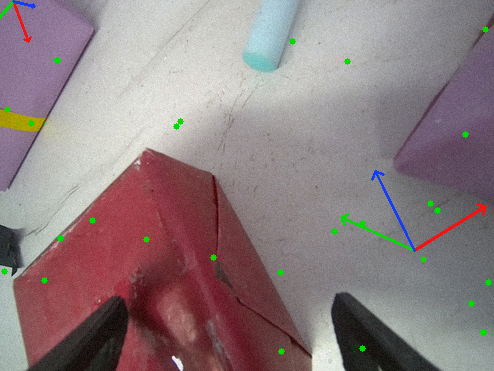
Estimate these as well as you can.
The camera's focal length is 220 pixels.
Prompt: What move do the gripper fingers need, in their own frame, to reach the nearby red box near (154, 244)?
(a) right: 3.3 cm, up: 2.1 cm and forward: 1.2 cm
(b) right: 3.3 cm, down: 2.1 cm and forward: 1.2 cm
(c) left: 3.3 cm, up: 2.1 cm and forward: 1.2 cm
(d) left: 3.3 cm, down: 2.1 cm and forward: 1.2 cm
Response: c

